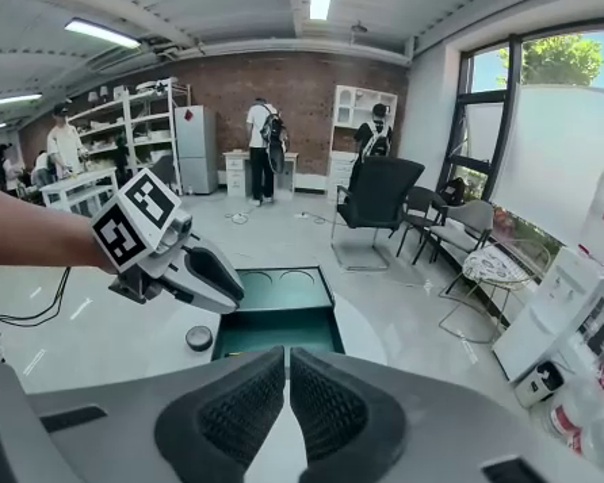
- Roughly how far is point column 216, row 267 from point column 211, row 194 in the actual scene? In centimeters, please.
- roughly 444.2 cm
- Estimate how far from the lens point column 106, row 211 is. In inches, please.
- It's 5.7 in away.
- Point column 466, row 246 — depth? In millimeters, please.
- Looks like 1707 mm.
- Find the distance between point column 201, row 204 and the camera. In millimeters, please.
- Its depth is about 3543 mm.
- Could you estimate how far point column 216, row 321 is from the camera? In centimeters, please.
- Close to 48.5 cm.
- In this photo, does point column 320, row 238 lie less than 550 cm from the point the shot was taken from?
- yes
